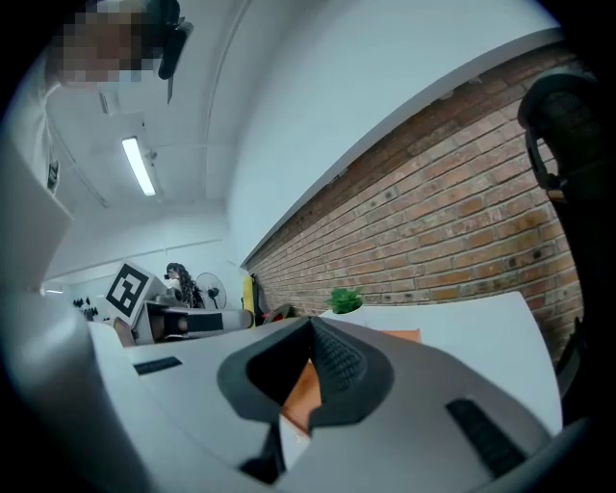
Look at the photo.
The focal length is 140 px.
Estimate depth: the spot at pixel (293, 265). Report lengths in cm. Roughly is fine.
~138 centimeters
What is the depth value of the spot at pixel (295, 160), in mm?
~857 millimeters
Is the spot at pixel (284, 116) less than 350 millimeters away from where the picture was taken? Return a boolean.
false
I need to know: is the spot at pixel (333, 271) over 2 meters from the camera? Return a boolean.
false
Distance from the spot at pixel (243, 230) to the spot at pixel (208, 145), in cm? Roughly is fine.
~148 centimeters
